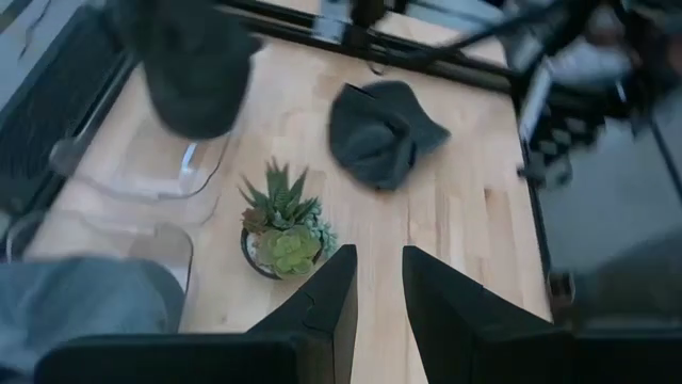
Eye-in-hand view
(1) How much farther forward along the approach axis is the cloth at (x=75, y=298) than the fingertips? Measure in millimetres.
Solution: 130 mm
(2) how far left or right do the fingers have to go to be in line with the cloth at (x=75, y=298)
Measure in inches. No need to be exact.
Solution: 9 in to the left
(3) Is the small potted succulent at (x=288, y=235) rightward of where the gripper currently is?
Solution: no
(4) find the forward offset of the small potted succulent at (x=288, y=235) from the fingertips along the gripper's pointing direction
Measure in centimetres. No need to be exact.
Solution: 28 cm
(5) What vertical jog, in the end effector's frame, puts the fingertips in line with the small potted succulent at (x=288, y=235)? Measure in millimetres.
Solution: 129 mm down
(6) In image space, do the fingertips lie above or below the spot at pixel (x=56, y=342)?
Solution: above
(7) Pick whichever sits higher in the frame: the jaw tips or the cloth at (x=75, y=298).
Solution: the jaw tips
